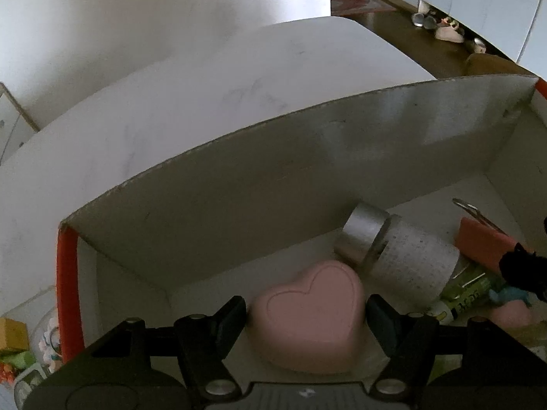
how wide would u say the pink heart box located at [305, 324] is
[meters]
0.050 m
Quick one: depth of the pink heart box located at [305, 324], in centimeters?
11.4 cm
